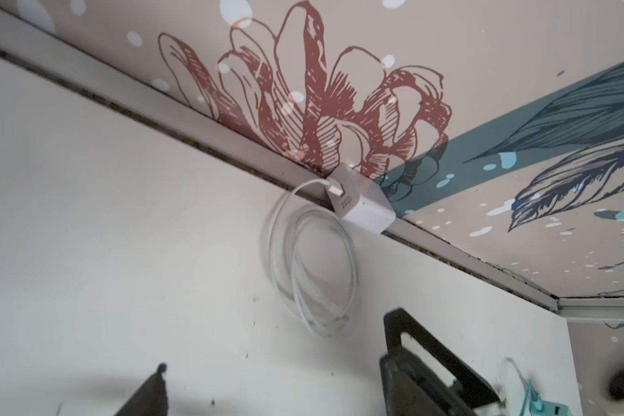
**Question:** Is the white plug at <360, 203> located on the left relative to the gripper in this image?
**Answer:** no

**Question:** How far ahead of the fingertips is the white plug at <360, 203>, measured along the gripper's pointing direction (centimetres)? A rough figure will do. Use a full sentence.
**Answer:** For the fingertips to be even with the white plug at <360, 203>, the arm must advance 17 centimetres.

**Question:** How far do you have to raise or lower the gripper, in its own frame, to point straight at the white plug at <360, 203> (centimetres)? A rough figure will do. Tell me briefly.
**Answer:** You'd move 2 centimetres down.

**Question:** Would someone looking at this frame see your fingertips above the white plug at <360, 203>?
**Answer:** No.

